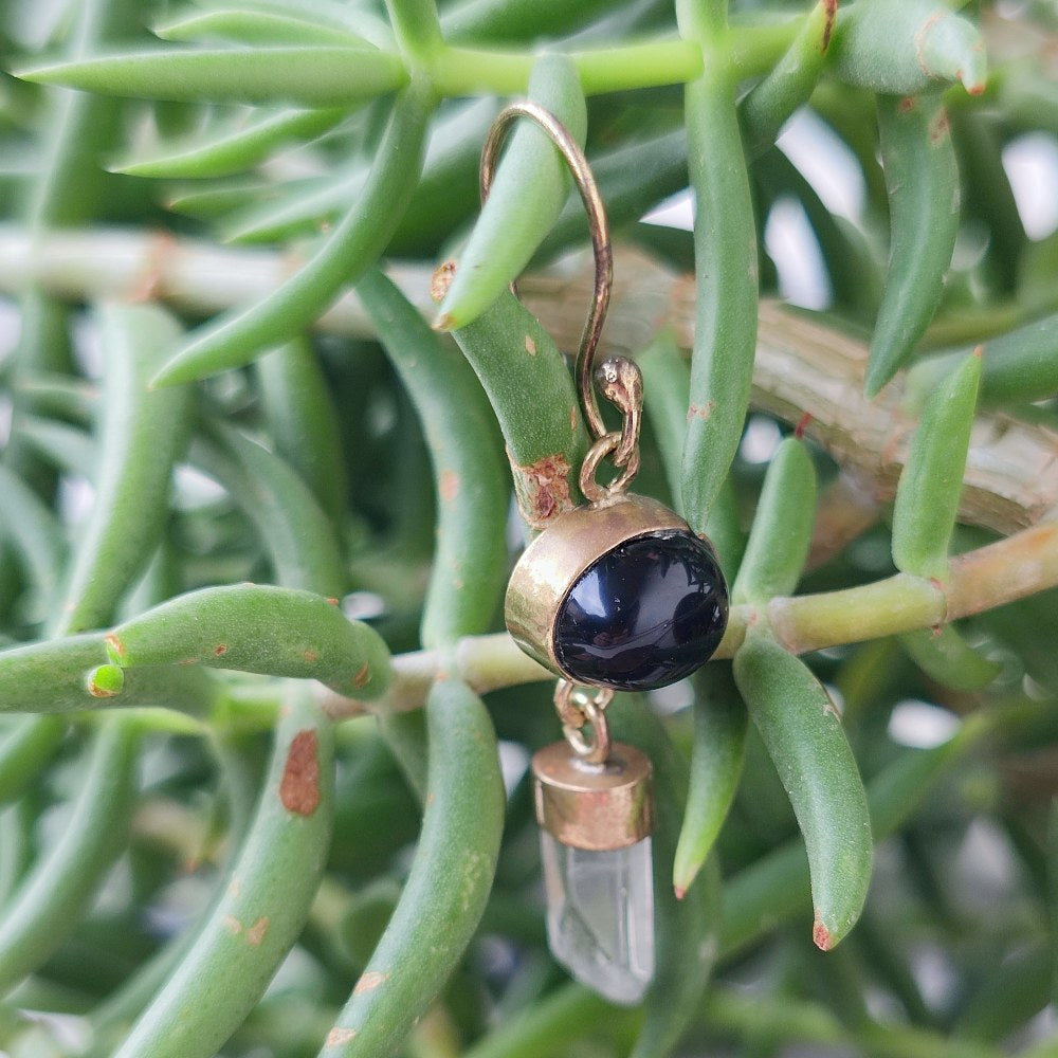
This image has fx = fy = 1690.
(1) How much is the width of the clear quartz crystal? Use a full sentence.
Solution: The clear quartz crystal measures 7 millimetres across.
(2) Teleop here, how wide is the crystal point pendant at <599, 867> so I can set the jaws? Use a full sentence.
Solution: The breadth of the crystal point pendant at <599, 867> is about 7 millimetres.
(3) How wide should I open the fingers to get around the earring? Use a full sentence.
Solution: The estimated width of the earring is 11 millimetres.
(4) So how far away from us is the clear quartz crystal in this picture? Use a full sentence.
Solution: The image puts the clear quartz crystal at a depth of 107 millimetres.
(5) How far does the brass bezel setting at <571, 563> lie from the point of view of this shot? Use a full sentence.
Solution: Measured from the camera, the brass bezel setting at <571, 563> is 91 millimetres away.
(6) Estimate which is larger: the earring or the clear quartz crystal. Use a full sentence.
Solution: Going by longest dimension, the larger of the earring and the clear quartz crystal is the earring.
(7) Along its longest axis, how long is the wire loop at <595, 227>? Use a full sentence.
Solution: In real life, the wire loop at <595, 227> is about 18 millimetres long.
